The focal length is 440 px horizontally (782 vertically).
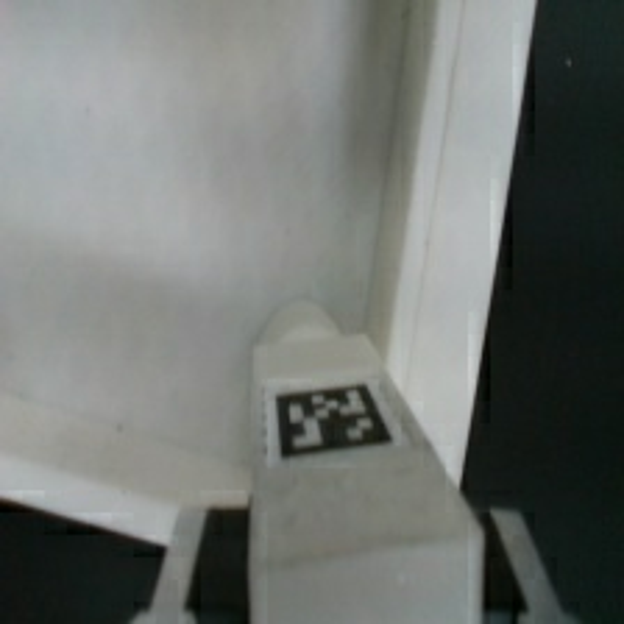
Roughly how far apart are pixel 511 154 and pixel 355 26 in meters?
0.05

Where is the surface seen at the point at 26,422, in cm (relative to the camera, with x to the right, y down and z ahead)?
(-8.4, 1.9, 12.8)

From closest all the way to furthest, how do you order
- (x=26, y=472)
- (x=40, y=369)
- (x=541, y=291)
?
(x=26, y=472) → (x=40, y=369) → (x=541, y=291)

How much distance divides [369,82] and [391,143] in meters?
0.01

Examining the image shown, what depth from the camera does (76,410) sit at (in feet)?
0.46

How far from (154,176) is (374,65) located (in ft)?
0.24

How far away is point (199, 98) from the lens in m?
0.14

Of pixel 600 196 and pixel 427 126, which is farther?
pixel 600 196

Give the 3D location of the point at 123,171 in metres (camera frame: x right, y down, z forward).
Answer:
(-0.059, -0.023, 0.135)

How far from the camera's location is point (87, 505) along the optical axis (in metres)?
0.12

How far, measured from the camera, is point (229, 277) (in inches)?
5.60

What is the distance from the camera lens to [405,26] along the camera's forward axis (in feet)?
0.47

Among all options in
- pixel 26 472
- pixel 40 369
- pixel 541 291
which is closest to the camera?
pixel 26 472

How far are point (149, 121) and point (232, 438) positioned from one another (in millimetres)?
62

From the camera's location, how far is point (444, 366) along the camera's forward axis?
0.12 meters

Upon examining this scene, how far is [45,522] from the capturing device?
14.2 cm

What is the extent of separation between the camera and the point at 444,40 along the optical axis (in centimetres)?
11.9

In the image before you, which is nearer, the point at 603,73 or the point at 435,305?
the point at 435,305

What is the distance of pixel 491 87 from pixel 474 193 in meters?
0.02

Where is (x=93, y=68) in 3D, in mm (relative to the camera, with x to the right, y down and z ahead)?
(-66, -40, 131)

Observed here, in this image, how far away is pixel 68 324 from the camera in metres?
0.14

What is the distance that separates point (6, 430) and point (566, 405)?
0.602 feet
